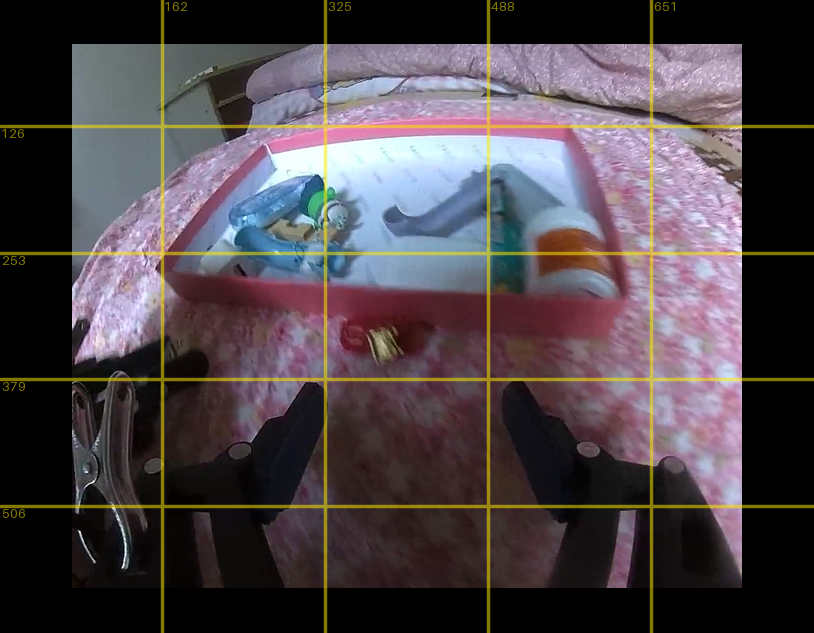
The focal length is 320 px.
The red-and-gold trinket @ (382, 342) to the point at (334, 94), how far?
769 millimeters
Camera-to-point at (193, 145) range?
About 1117 millimeters.
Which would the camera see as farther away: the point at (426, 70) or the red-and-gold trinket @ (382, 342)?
The point at (426, 70) is further away.
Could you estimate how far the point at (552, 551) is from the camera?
It's about 86 millimeters away.
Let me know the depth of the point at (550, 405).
Roughly 119 millimeters from the viewpoint.
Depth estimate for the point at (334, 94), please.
The point at (334, 94) sits about 636 millimeters away.
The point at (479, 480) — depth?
Maybe 109 millimeters.
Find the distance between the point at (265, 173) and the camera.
270 millimeters, roughly.
